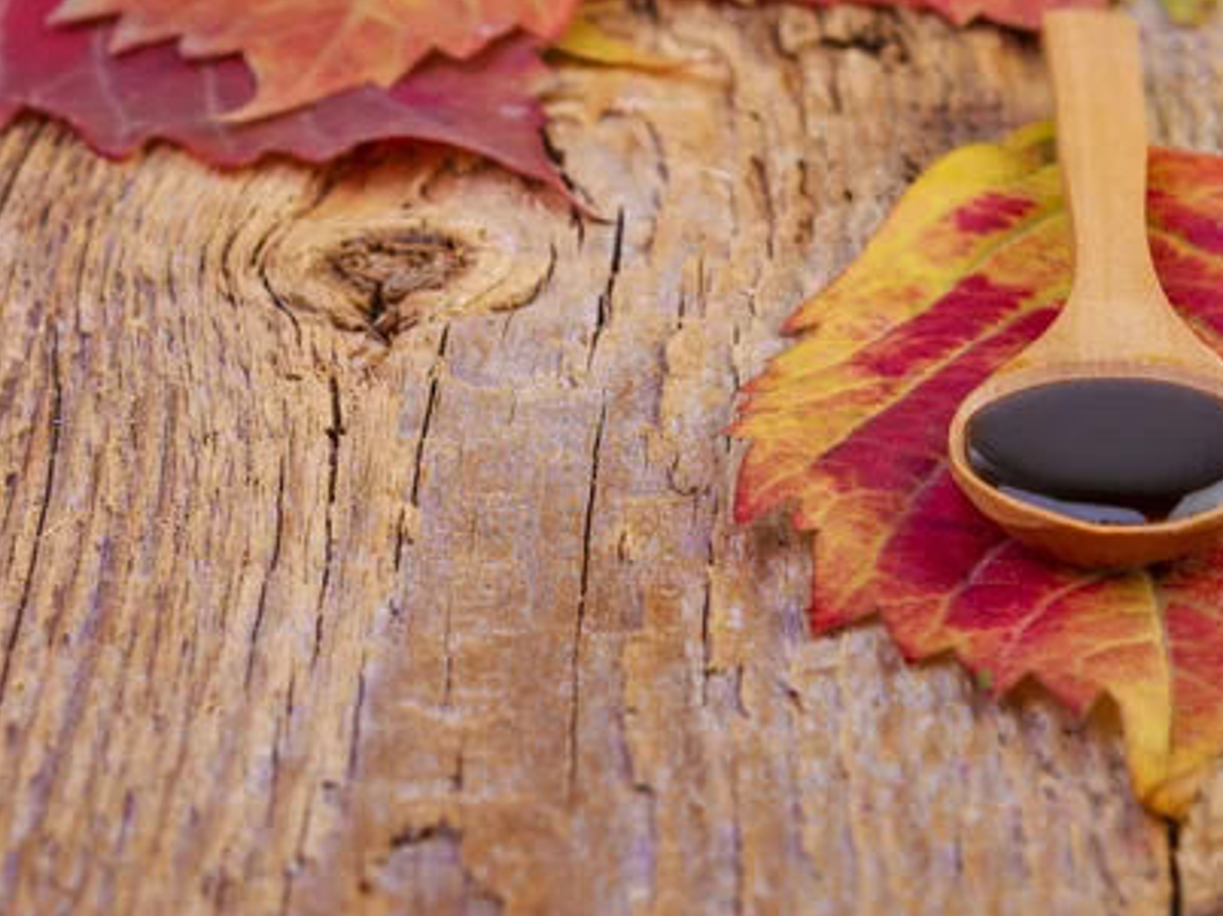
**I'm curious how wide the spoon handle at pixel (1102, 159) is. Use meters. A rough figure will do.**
about 0.01 m

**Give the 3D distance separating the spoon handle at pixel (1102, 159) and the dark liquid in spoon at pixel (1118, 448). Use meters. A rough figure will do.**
about 0.05 m

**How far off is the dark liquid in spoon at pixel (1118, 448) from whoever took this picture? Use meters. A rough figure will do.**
about 0.28 m

